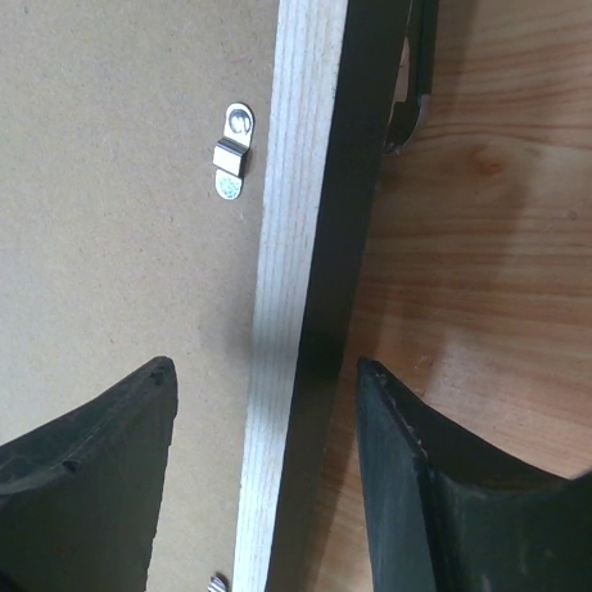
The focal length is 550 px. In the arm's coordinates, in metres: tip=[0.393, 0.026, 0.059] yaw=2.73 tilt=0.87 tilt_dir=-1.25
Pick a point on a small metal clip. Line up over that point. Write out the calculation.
Small metal clip: pixel (231, 148)
Going straight down, the gripper lands at: (258, 371)
Error right in the image ~ -0.005 m
Error up in the image ~ 0.058 m
Image right, in the arm's axes = (cos(yaw), sin(yaw)) = (cos(2.73), sin(2.73)) = (-0.916, 0.400)
Image up, in the arm's axes = (-sin(yaw), cos(yaw)) = (-0.400, -0.916)
Move = error right * image right + error up * image up = -0.005 * (-0.916, 0.400) + 0.058 * (-0.400, -0.916) = (-0.019, -0.055) m
New position = tip + move = (0.393, 0.026) + (-0.019, -0.055) = (0.374, -0.029) m
Length of the move = sqrt((-0.019)**2 + (-0.055)**2) = 0.058 m
Lined up already (within 0.02 m)? 0.058 >= 0.02, so no
